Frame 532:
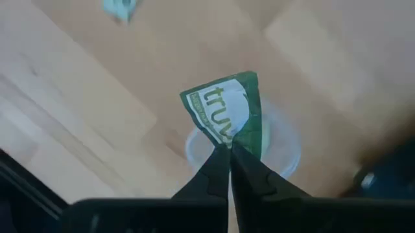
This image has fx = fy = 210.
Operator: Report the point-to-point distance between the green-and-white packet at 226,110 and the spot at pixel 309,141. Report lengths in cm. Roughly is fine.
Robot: Estimated: 15 cm.
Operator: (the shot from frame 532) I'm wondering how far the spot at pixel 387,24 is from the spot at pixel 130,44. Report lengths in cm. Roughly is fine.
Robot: My estimate is 24 cm.
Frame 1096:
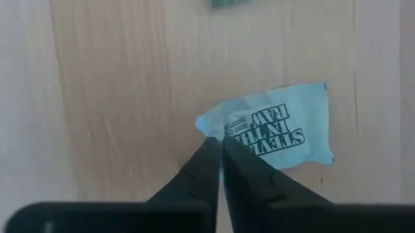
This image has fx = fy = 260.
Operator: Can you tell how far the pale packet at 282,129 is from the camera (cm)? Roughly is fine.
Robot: Its depth is about 10 cm.
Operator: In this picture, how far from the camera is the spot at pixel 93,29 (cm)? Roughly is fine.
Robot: I'd estimate 10 cm.
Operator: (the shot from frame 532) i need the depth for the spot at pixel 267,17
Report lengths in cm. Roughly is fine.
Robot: 20 cm.
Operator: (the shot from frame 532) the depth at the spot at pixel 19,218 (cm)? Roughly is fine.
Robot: Around 31 cm.
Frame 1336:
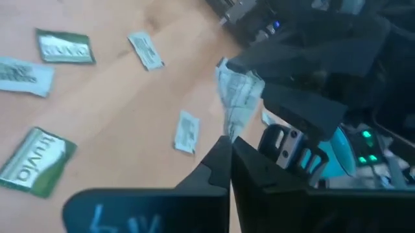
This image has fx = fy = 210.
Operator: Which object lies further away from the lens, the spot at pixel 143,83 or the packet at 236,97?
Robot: Probably the spot at pixel 143,83.
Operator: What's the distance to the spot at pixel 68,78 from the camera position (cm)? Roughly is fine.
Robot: About 22 cm.
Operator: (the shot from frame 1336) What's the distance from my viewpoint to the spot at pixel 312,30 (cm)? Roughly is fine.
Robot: The depth is 13 cm.
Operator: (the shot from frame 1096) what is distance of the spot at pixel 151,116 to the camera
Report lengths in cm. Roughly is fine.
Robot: Depth: 10 cm.
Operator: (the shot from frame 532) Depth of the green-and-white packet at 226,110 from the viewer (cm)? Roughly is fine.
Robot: It's 11 cm away.
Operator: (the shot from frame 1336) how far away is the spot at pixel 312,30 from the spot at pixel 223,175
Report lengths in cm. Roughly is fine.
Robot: It comes to 12 cm.
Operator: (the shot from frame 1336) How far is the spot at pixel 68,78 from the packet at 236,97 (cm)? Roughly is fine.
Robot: It comes to 20 cm.
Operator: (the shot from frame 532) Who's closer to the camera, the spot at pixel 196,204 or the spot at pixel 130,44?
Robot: The spot at pixel 196,204 is the nearer one.
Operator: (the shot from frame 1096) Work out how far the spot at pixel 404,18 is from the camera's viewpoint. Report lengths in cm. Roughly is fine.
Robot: Maybe 10 cm.
